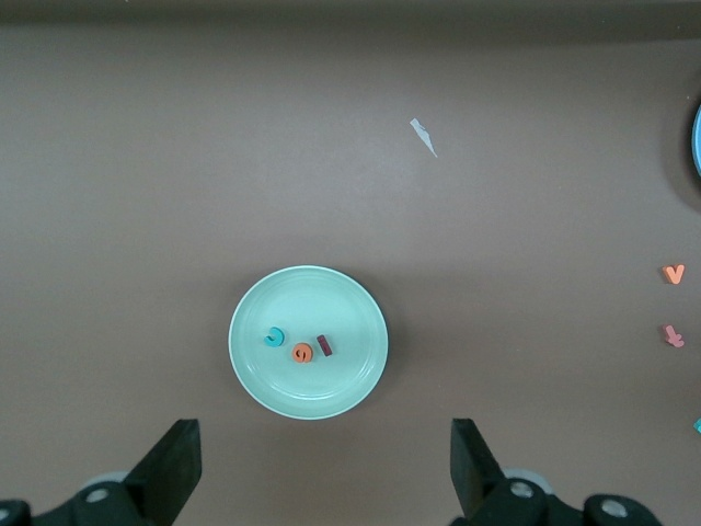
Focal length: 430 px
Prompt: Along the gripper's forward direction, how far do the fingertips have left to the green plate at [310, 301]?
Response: The fingertips would come level with the green plate at [310, 301] after a forward move of 374 mm.

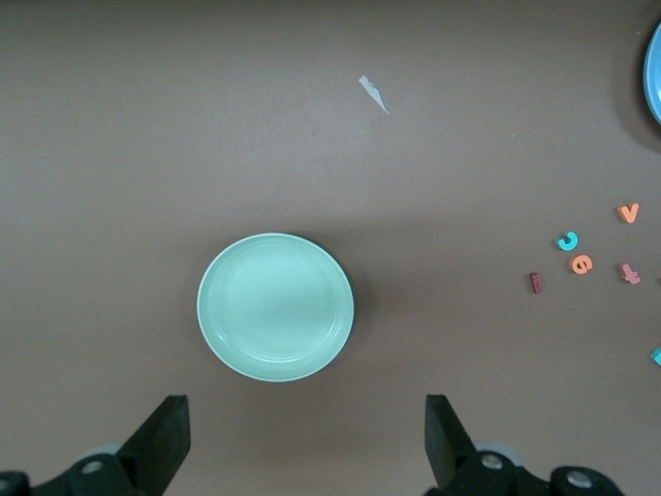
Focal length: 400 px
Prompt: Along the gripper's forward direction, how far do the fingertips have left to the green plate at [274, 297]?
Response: The fingertips would come level with the green plate at [274, 297] after a forward move of 357 mm.

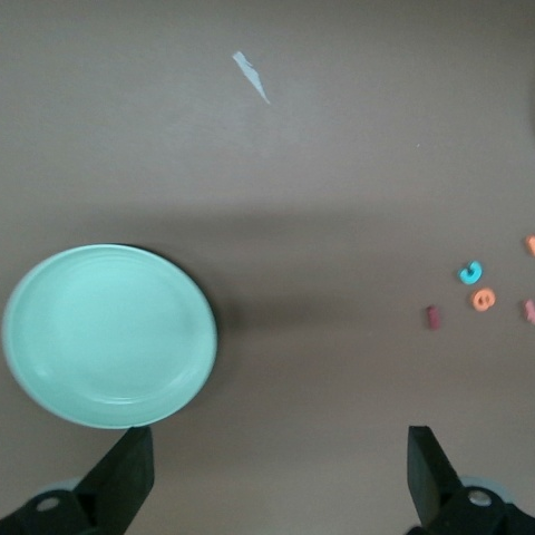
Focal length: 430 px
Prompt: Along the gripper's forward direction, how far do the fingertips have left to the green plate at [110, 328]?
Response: The fingertips would come level with the green plate at [110, 328] after a forward move of 279 mm.

